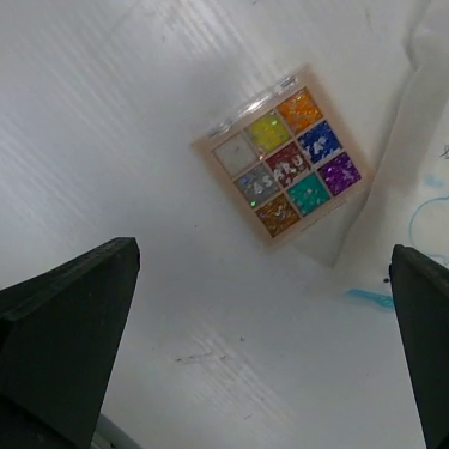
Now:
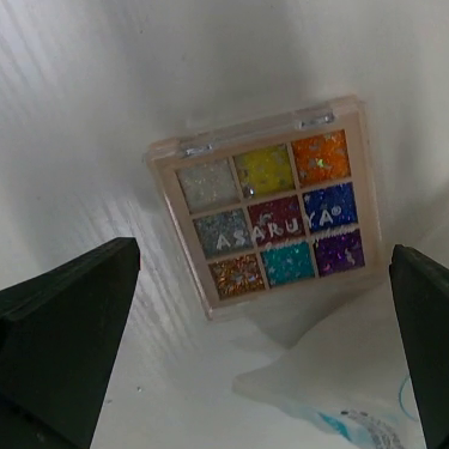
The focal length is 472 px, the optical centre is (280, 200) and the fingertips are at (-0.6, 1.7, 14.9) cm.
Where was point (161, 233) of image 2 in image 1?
[216, 200]
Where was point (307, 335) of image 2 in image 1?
[344, 247]
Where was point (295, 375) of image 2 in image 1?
[347, 277]
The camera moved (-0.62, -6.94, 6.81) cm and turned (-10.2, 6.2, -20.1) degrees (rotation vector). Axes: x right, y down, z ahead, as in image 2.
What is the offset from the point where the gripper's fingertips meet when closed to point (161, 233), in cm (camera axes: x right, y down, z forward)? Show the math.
In image 1: (216, 200)
Lens distortion: small
Corrected for the turn = (216, 200) rotated by (10.2, -6.2, 20.1) degrees = (181, 84)
Disparity in y = 84 − 233 = -149 px
Pixels from centre = 84 − 200 = -116 px
Depth = (focal length × move down − pixels from centre × move ahead) ÷ disparity = (472 × (-6.94) − (-116) × 6.81) ÷ (-149) = (-3275.68 − (-789.96)) ÷ (-149) = -2485.72 ÷ (-149) = 16.7 cm
Right of the camera = (x − centre x) × depth ÷ focal length = (161 − 280) × 16.7 ÷ 472 = -4.2 cm
Down from the camera = (y − centre y) × depth ÷ focal length = (233 − 200) × 16.7 ÷ 472 = 1.2 cm
Offset = (right, down, depth) − fingertips = (-4.2, 1.2, 16.7) − (-0.6, 1.7, 14.9) = (-3.6, -0.5, 1.8) cm
Between the fingers? maybe
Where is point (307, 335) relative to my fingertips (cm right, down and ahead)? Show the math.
In image 1: (344, 247)
Lens distortion: small
Corrected for the turn = (344, 247) rotated by (10.2, -6.2, 20.1) degrees = (288, 174)
Disparity in y = 174 − 335 = -161 px
Pixels from centre = 174 − 200 = -26 px
Depth = (focal length × move down − pixels from centre × move ahead) ÷ disparity = (472 × (-6.94) − (-26) × 6.81) ÷ (-161) = (-3275.68 − (-177.06)) ÷ (-161) = -3098.62 ÷ (-161) = 19.2 cm
Right of the camera = (x − centre x) × depth ÷ focal length = (307 − 280) × 19.2 ÷ 472 = 1.1 cm
Down from the camera = (y − centre y) × depth ÷ focal length = (335 − 200) × 19.2 ÷ 472 = 5.5 cm
Offset = (right, down, depth) − fingertips = (1.1, 5.5, 19.2) − (-0.6, 1.7, 14.9) = (1.7, 3.8, 4.3) cm
Between the fingers? no
